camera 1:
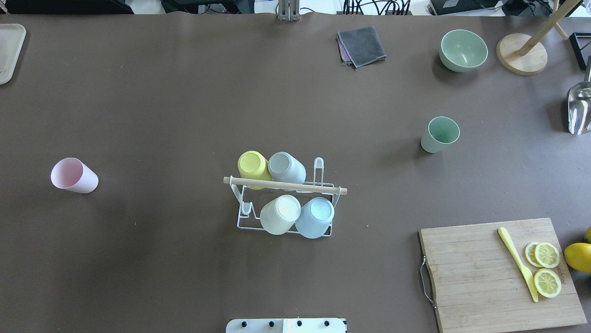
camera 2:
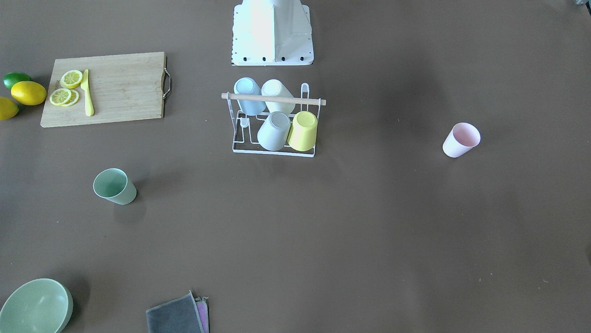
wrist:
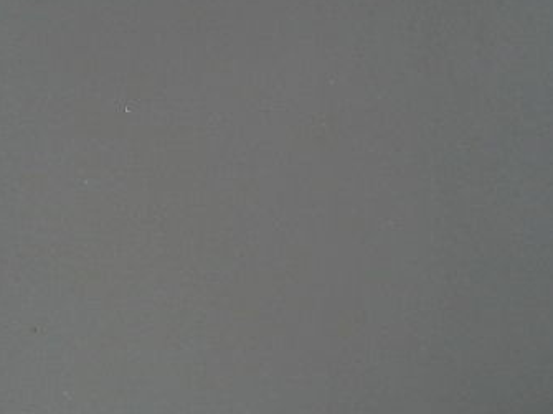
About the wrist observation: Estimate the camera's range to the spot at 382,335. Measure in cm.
37.9 cm
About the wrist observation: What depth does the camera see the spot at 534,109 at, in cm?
38.0 cm
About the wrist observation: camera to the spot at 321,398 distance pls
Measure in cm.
37.9 cm
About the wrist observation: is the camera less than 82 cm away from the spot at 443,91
yes
